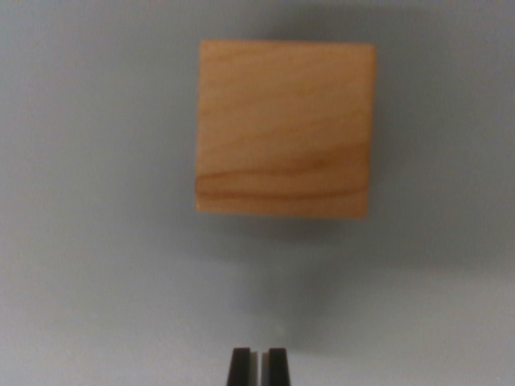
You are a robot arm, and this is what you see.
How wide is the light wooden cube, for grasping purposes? Close to 4.3 centimetres.
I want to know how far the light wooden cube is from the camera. Estimated at 12.1 centimetres.
